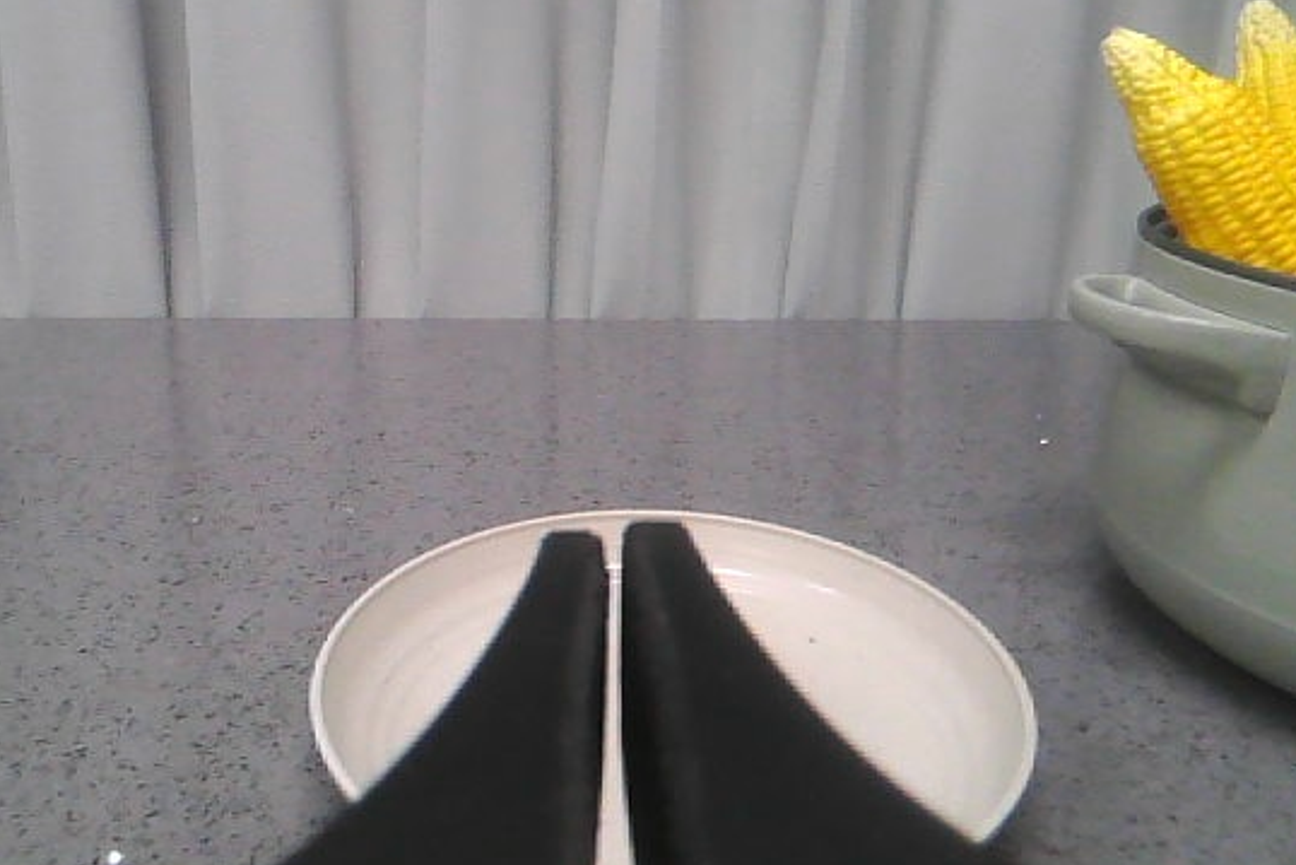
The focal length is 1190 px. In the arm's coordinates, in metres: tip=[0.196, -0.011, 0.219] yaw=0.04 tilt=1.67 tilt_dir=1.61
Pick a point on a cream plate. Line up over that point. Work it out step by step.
Cream plate: pixel (878, 673)
Going straight down, the gripper lands: below the picture
Gap right in the picture ≈ 0.086 m
Gap up in the picture ≈ 0.208 m
Picture right, in the arm's axes = (cos(yaw), sin(yaw)) = (cos(0.04), sin(0.04)) = (0.999, 0.040)
Picture up, in the arm's axes = (-sin(yaw), cos(yaw)) = (-0.040, 0.999)
Move = gap right × picture right + gap up × picture up = 0.086 × (0.999, 0.040) + 0.208 × (-0.040, 0.999) = (0.078, 0.211) m
Target = tip + move = (0.196, -0.011) + (0.078, 0.211) = (0.274, 0.200) m
Length of the move = √(0.078² + 0.211²) = 0.225 m
Already lined up (within 0.02 m)? 0.225 ≥ 0.02, so no
